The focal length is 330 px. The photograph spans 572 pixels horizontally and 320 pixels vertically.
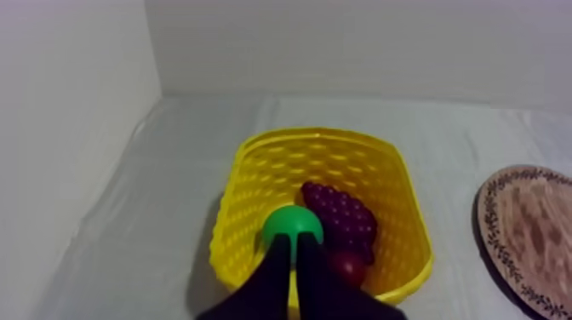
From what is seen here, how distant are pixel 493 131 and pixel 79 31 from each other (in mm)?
767

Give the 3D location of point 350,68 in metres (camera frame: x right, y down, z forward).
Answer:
(0.131, -0.192, 0.646)

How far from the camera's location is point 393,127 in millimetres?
592

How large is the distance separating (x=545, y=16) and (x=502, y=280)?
600 mm

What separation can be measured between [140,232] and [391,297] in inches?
13.02

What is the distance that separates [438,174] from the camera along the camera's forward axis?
19.21 inches

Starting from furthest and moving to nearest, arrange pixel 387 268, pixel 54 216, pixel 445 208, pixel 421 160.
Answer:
pixel 421 160 > pixel 445 208 > pixel 54 216 > pixel 387 268

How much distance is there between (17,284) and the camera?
272 millimetres

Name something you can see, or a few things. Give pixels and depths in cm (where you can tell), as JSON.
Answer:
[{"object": "basket", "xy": [247, 170], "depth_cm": 37.7}, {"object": "small red fruit", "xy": [349, 266], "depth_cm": 31.4}, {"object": "pear", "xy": [292, 226]}]

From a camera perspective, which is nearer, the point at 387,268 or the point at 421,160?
the point at 387,268

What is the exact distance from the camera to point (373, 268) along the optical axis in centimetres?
34.2

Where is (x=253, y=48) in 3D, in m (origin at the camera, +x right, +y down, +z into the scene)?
(-0.066, -0.229, 0.635)

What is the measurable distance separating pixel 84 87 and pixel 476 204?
0.615m

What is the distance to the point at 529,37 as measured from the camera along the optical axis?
1.799ft

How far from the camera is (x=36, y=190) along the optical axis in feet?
1.059

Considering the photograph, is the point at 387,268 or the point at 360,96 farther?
the point at 360,96

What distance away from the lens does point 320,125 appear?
595 millimetres

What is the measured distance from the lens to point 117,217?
1.392 ft
